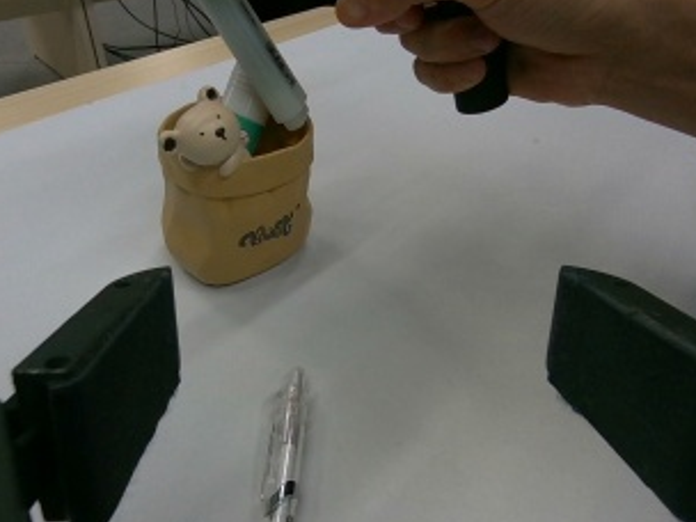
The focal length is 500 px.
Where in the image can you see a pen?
(285,454)

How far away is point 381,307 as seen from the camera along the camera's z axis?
10.75 inches

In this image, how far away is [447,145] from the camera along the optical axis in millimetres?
401

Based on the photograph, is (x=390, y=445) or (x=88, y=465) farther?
(x=390, y=445)

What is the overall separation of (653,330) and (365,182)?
290mm

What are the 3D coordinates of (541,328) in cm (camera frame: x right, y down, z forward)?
(10.5, 3.7, 27.5)

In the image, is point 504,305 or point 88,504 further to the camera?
point 504,305

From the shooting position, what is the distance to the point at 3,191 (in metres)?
0.310

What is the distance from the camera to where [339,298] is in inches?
10.80

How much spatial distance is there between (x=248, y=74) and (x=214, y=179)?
5.3 cm

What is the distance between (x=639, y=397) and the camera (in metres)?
0.078

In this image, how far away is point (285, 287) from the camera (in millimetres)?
276

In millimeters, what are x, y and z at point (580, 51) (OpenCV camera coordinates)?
(91, -82, 197)

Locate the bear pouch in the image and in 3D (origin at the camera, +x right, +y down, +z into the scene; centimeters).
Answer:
[236,209], at (-5.4, -2.5, 23.9)

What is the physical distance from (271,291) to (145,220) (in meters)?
0.099

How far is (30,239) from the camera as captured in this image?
0.924ft

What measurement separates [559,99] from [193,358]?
204 mm

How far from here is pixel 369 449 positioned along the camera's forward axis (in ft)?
0.704

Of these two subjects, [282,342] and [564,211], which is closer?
[282,342]
